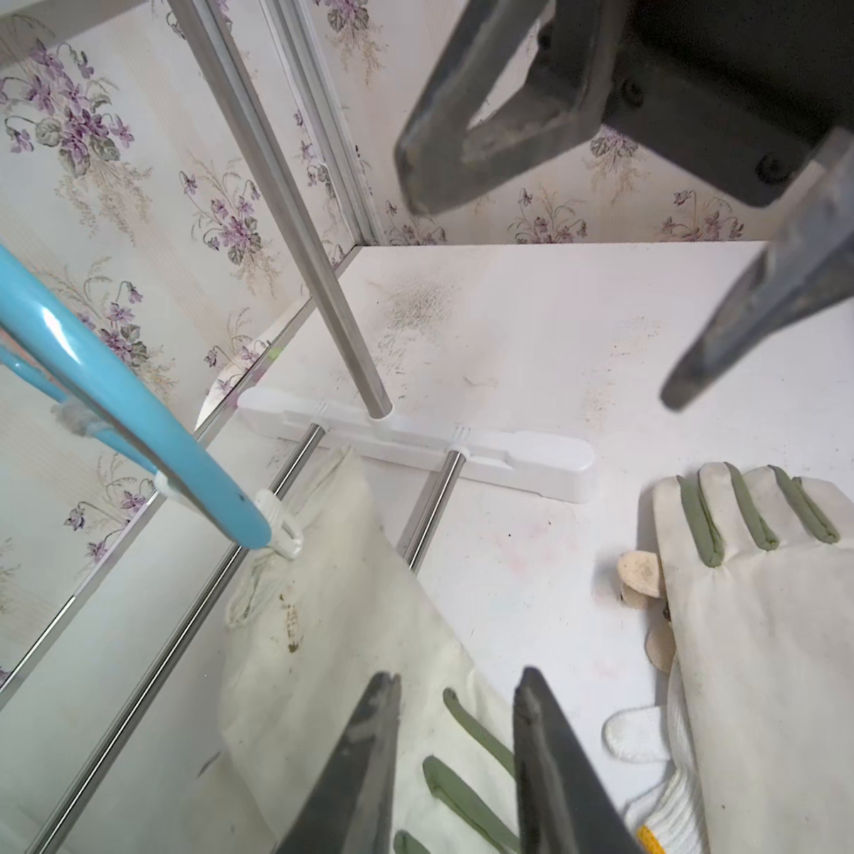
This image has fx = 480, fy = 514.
**Compute the distance from the fingertips to the off-white canvas glove at <837, 724>. A rough figure will do. Use a full sentence.**
The Euclidean distance from the gripper fingertips to the off-white canvas glove at <837, 724> is 27 centimeters.

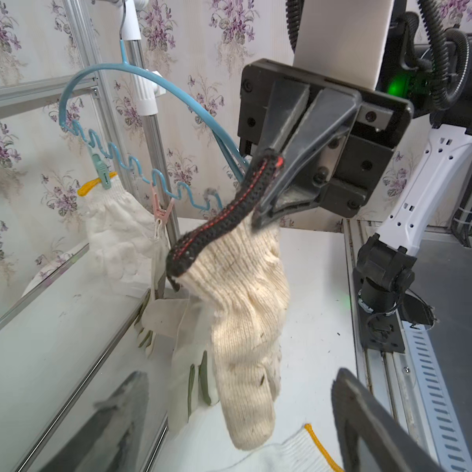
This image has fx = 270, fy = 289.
**Compute the distance from the fingertips to the pink clip at <160, 213>. A rough figure will do. Use a full sentence.**
The Euclidean distance from the gripper fingertips to the pink clip at <160, 213> is 36 centimeters.

